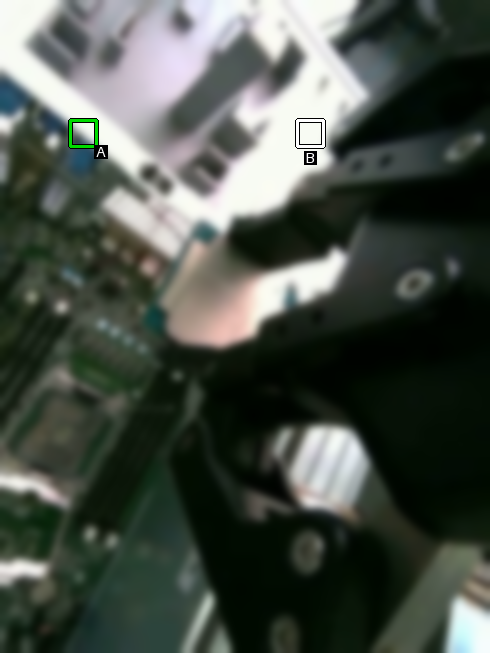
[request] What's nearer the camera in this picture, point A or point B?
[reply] Point A
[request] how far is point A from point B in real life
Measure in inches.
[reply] Around 14.5 inches
